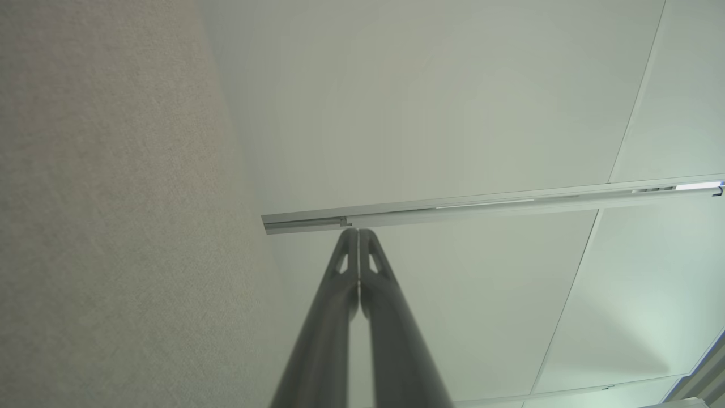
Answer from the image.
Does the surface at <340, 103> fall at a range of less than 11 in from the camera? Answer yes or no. no
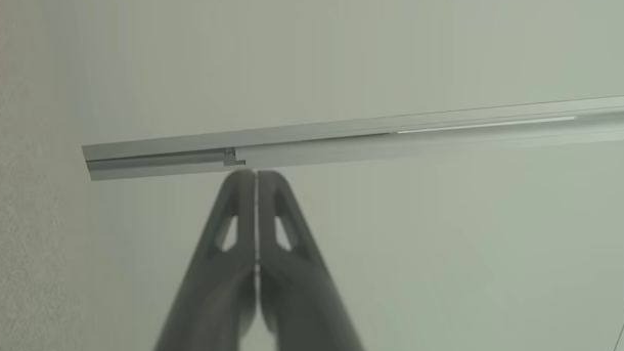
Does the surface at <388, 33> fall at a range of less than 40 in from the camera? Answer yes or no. yes
